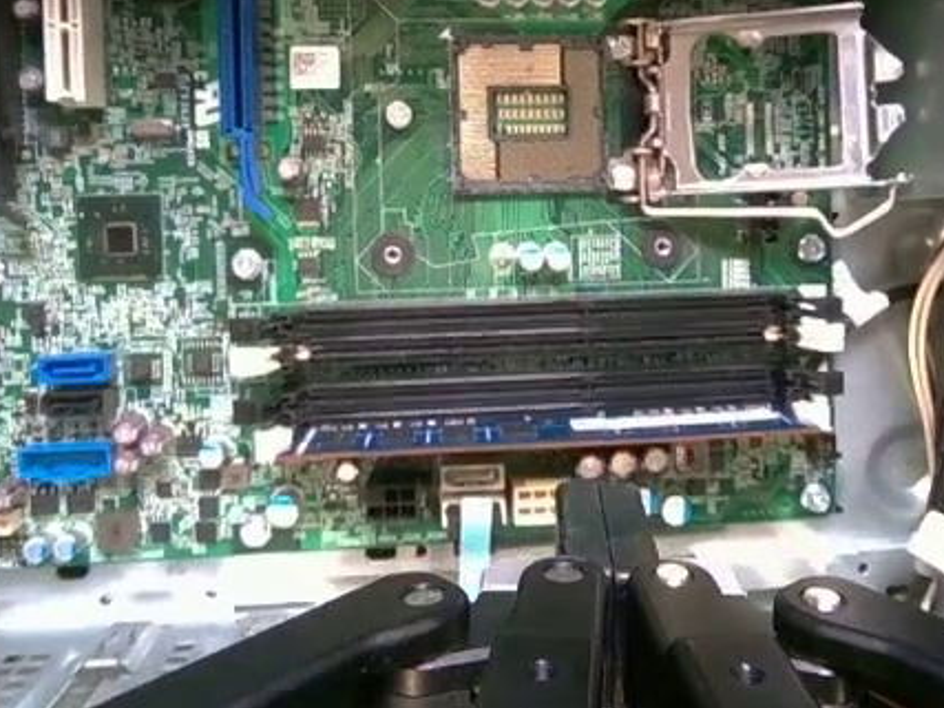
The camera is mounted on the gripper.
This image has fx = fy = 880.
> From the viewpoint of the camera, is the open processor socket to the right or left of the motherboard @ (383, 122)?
right
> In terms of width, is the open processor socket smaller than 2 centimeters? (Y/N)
N
